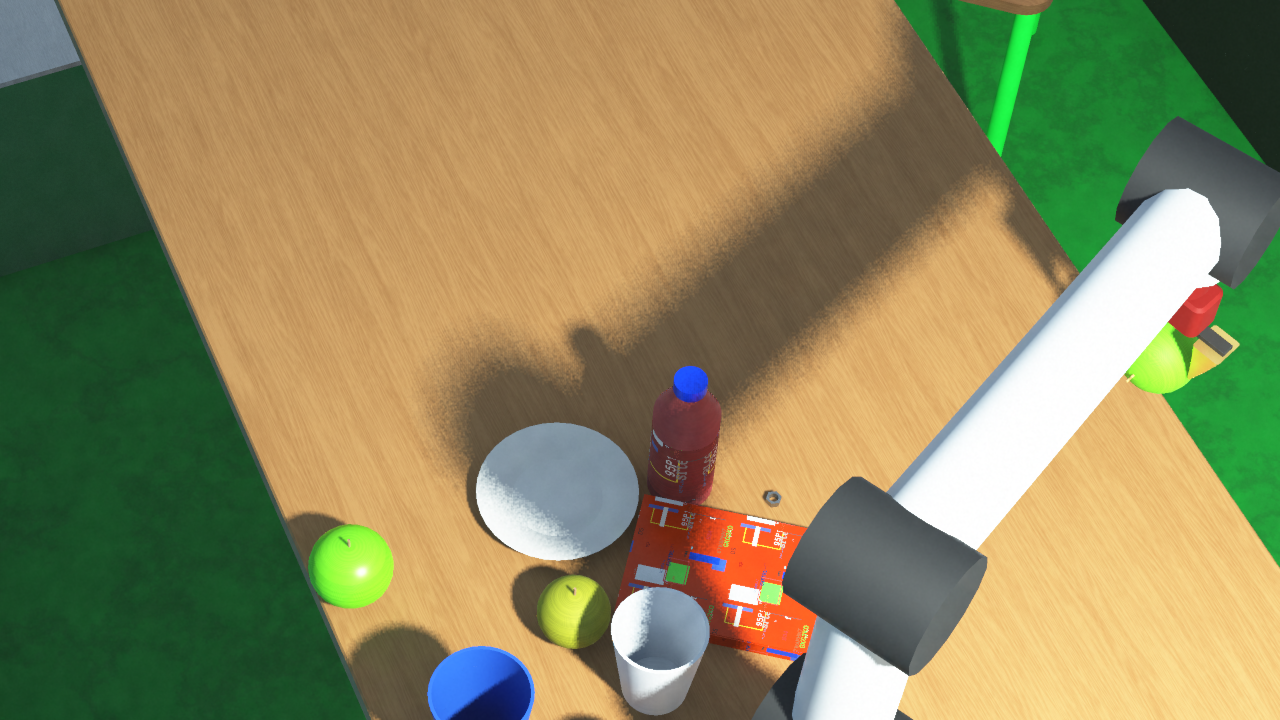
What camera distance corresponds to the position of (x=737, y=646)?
2.279 meters

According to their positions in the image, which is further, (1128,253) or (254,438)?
(254,438)

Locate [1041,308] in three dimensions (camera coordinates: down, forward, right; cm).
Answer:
(-5.0, 251.8, 39.4)

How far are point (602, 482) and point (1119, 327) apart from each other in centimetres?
56.8

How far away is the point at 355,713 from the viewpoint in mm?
3223

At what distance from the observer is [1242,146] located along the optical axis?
3.837 meters

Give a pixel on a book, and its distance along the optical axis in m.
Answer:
(722, 573), 2.308 m

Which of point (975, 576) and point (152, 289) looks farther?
point (152, 289)

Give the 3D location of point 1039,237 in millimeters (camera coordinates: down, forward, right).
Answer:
(-123, 2570, 400)

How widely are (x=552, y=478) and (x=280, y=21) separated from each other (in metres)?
0.635

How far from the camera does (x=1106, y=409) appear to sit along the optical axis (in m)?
2.452

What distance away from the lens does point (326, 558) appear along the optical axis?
7.358ft

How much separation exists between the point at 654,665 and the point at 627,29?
760mm

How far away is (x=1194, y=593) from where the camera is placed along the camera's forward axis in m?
2.338

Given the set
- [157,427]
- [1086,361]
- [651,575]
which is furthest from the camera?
[157,427]

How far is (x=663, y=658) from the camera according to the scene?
2269 mm

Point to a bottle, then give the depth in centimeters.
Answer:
(684, 439), 227.0 centimeters

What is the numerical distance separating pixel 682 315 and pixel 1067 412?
2.015 ft

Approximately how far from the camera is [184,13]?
2.690 meters
